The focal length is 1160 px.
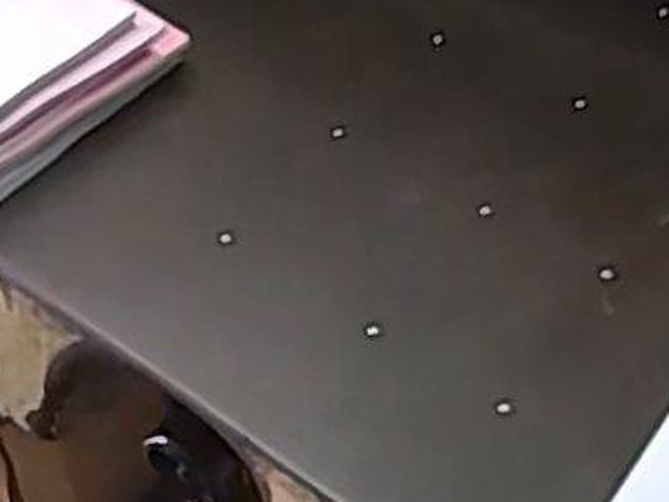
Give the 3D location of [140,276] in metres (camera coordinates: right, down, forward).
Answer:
(-0.119, 0.016, 0.704)

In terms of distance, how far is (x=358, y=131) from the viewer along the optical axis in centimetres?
78.4

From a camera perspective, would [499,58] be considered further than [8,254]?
Yes

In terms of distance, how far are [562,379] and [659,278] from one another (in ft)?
0.317

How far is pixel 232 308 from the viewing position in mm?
694

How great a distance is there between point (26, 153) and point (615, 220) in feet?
1.233

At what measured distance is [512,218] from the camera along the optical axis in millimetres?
735

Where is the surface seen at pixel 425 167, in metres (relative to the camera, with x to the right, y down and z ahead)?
(0.059, -0.054, 0.760)

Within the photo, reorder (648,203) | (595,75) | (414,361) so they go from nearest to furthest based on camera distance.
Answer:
(414,361), (648,203), (595,75)

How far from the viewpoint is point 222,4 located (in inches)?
35.26

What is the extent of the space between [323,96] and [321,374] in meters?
0.227

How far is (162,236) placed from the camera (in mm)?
726

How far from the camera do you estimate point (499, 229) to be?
2.396ft

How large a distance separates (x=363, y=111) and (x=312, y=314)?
0.176 m

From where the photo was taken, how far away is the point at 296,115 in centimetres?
80.3

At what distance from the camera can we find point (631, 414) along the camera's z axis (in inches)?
25.12

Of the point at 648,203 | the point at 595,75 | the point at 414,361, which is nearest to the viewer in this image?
the point at 414,361

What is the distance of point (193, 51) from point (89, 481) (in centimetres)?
67.2

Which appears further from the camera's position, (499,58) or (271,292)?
(499,58)

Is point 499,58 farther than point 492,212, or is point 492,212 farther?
point 499,58

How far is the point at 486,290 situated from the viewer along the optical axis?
0.698 m

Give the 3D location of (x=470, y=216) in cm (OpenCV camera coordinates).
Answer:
(8.5, -2.2, 73.7)

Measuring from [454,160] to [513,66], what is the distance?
0.103 meters
